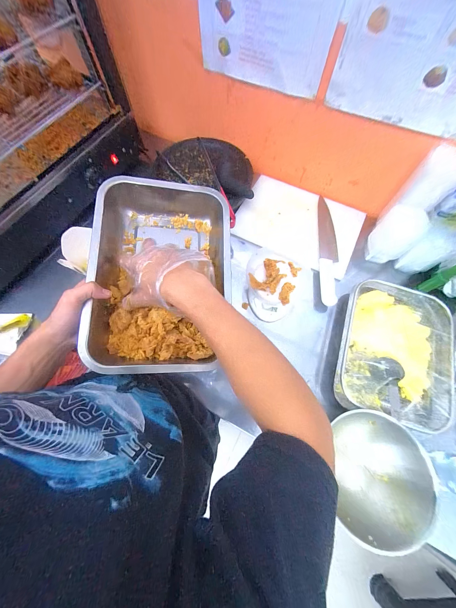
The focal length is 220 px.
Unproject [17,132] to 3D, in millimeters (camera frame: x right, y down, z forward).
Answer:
(-563, -458, 590)

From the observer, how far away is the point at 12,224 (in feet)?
1.860

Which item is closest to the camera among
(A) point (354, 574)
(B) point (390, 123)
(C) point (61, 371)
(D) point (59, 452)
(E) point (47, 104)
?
(D) point (59, 452)

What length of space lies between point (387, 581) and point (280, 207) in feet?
5.648

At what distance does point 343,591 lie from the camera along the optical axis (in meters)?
1.090

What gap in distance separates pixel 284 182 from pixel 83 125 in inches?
24.30

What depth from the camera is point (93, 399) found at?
25.0 centimetres

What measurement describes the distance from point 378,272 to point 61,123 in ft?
3.189

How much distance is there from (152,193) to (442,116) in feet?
2.021

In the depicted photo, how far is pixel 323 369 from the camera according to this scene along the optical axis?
0.522 metres

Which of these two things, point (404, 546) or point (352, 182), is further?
point (352, 182)

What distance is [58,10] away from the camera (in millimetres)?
480

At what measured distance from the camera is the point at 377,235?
594 millimetres

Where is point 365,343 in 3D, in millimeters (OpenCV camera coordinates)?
(327, 93, 522)

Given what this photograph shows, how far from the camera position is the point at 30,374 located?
30.8 cm

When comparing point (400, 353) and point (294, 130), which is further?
point (294, 130)

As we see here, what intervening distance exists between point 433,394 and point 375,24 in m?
0.714

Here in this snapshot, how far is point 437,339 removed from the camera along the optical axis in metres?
0.488

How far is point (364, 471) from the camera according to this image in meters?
0.446

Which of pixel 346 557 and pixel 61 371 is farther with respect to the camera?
pixel 346 557

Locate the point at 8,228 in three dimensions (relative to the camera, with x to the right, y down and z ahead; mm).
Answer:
(-563, -195, 564)

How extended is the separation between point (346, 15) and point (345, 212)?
0.405 m

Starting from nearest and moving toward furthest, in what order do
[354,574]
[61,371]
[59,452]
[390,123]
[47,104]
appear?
1. [59,452]
2. [61,371]
3. [390,123]
4. [47,104]
5. [354,574]
